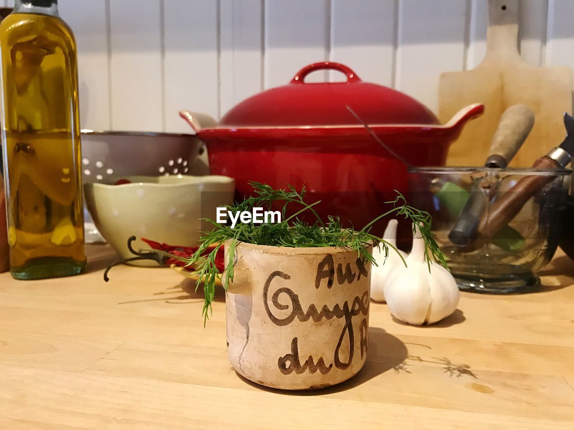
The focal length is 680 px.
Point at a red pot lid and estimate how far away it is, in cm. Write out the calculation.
Pixel: (328, 104)
Edges: (221, 120), (422, 104)
Size in pixels = √((422 − 221)² + (120 − 104)²) = 202 px
Real size ≈ 21.1 cm
Depth = focal length × real size / size in pixels = 680 × 21.1 / 202 = 71.0 cm
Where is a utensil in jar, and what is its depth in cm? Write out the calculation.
Pixel: (495, 159)
Edges: (455, 244), (525, 105)
Size in pixels = √((525 − 455)² + (244 − 105)²) = 156 px
Real size ≈ 15.0 cm
Depth = focal length × real size / size in pixels = 680 × 15.0 / 156 = 65.4 cm
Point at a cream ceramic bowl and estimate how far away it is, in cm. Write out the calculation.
Pixel: (157, 209)
Edges: (93, 218), (232, 199)
Size in pixels = √((232 − 93)² + (218 − 199)²) = 140 px
Real size ≈ 14.4 cm
Depth = focal length × real size / size in pixels = 680 × 14.4 / 140 = 69.9 cm
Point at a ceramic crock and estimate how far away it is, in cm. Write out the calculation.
Pixel: (330, 142)
Edges: (199, 137), (449, 142)
Size in pixels = √((449 − 199)² + (142 − 137)²) = 250 px
Real size ≈ 25.7 cm
Depth = focal length × real size / size in pixels = 680 × 25.7 / 250 = 69.9 cm
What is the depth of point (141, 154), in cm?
77.4
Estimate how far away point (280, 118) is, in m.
0.709
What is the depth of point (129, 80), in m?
0.932
